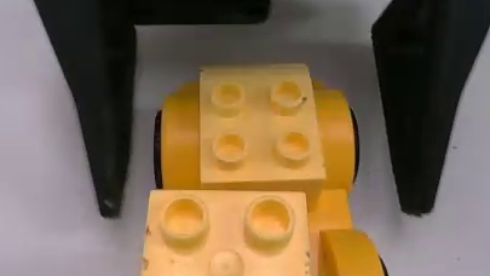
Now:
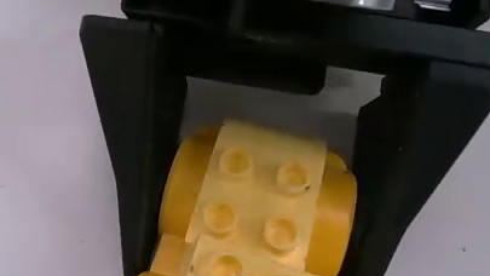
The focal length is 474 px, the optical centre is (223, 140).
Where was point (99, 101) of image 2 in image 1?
moved
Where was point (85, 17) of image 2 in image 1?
moved
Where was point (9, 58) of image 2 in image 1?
out of view
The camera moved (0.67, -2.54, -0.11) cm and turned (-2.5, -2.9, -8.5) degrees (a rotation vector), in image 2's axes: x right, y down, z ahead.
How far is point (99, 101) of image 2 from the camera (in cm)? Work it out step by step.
Same point in image 1: it moved, so can't triangulate
Depth ≈ 12.6 cm
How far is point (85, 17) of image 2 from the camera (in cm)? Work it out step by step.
Same point in image 1: it moved, so can't triangulate
Depth ≈ 12.1 cm
